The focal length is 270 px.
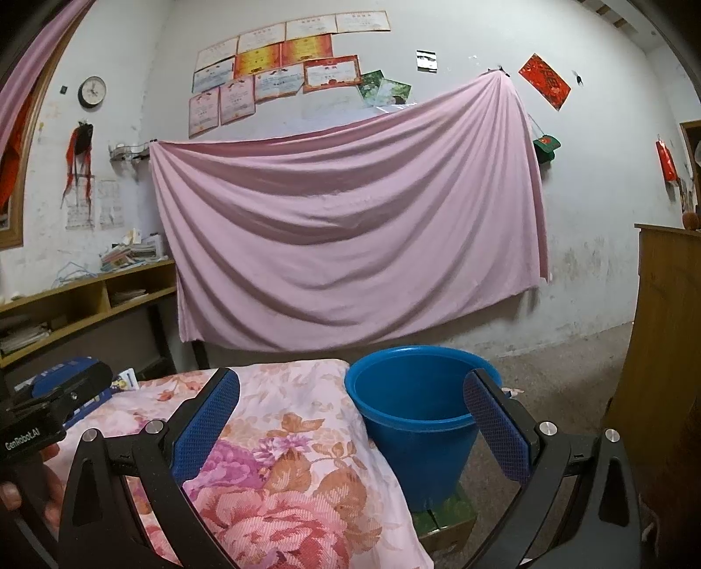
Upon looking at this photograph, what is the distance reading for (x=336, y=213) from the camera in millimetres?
1075

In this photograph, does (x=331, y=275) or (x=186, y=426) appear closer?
(x=186, y=426)

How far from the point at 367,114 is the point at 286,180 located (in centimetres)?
48.1

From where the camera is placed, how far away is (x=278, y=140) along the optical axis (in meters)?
1.018

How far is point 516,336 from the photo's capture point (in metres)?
1.198

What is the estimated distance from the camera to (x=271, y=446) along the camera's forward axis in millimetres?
241

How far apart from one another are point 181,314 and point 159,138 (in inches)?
40.78

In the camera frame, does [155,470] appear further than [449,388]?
No

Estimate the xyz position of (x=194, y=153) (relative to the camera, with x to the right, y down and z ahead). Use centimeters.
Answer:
(-73.6, -66.3, 102.0)

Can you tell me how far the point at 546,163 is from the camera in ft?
3.272

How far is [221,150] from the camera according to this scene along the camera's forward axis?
3.356ft

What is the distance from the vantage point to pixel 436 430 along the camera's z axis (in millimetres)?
295

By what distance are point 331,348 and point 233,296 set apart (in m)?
0.488

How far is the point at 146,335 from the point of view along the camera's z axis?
3.983 feet

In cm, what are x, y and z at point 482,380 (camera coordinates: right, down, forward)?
(5.2, 3.4, 9.1)

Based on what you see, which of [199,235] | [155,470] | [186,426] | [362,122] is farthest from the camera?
[199,235]

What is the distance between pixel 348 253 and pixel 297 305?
12.04 inches

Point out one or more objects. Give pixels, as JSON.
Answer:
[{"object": "bucket", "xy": [416, 420]}, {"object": "green box", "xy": [446, 516]}]
